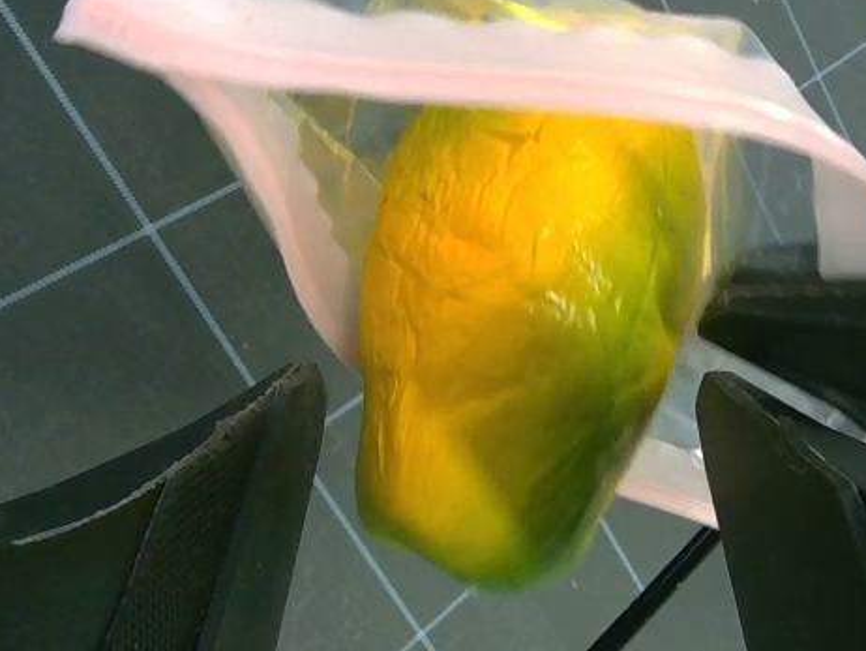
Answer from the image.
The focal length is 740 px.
The Euclidean distance from the gripper fingertips to the bag at (313,17) is 0.085 m.
